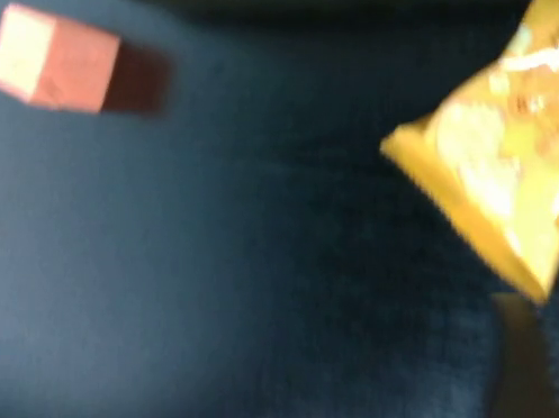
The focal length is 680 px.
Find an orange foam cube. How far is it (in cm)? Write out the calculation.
Location: (57, 58)
Edges: (39, 106), (65, 18)
Size in the image = √((65 - 39)² + (106 - 18)²) = 92 px
Physical size ≈ 4.2 cm
Depth = focal length · physical size / size in the image = 680 · 4.2 / 92 = 31.0 cm
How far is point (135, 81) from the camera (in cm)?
31.5
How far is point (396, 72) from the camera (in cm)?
25.6
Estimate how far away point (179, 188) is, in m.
0.30
